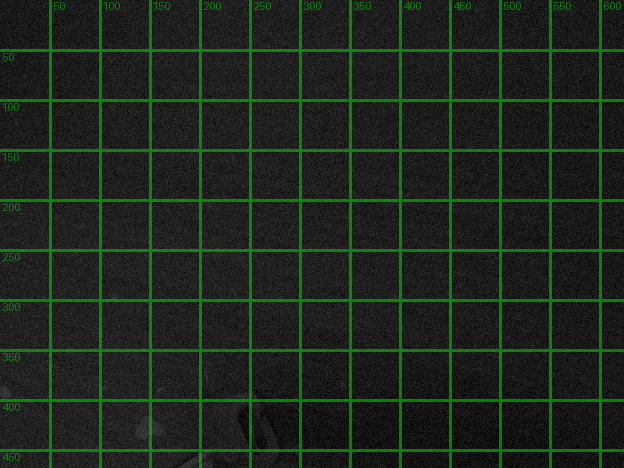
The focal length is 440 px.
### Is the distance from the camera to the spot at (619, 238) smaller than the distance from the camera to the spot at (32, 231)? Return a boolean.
True

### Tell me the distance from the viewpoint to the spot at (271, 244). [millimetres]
154

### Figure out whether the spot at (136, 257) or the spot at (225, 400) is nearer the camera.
spot at (225, 400)

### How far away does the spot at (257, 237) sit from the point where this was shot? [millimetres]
156

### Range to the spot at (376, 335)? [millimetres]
138

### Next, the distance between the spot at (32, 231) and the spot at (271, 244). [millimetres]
113

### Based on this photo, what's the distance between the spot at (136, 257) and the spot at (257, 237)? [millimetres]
50

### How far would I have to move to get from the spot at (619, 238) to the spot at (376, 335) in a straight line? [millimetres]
65

